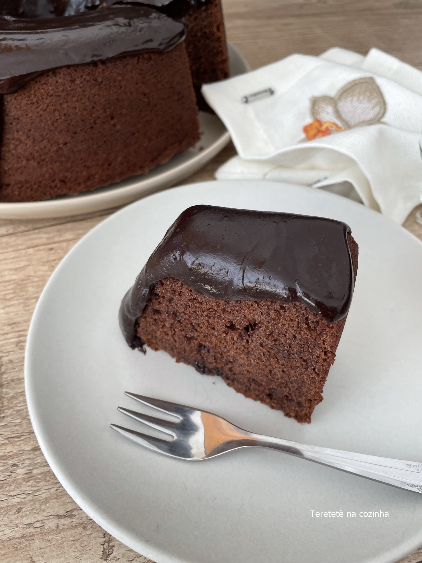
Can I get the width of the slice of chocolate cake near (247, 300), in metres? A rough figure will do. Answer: 0.08 m
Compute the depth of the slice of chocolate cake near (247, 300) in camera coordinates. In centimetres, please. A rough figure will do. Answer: 25 cm
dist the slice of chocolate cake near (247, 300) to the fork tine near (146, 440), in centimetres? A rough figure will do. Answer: 6 cm
